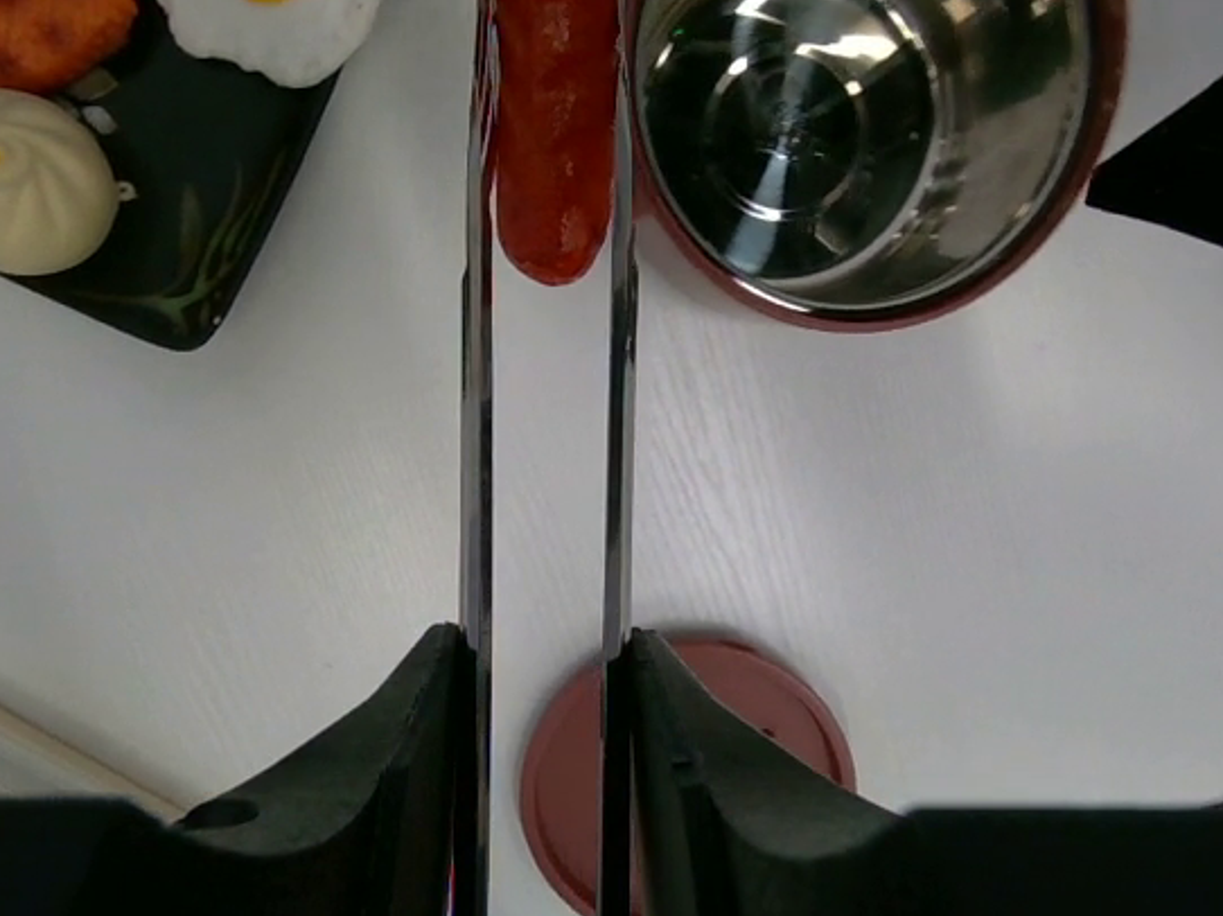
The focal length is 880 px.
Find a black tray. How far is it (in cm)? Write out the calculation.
Location: (206, 138)
Edge pixels: (92, 317), (206, 61)
Apparent size = √((206 − 92)² + (317 − 61)²) = 280 px
Physical size ≈ 10.0 cm
Depth = focal length × physical size / apparent size = 880 × 10.0 / 280 = 31.4 cm
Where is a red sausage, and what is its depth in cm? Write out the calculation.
Location: (556, 23)
Edge pixels: (497, 131), (612, 131)
Apparent size = 612 − 497 = 115 px
Physical size ≈ 2.0 cm
Depth = focal length × physical size / apparent size = 880 × 2.0 / 115 = 15.3 cm
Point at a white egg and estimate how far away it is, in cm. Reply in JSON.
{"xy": [292, 30], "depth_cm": 29.3}
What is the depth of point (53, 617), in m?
0.36
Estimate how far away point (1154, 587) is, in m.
0.38
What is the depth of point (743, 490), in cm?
36.5
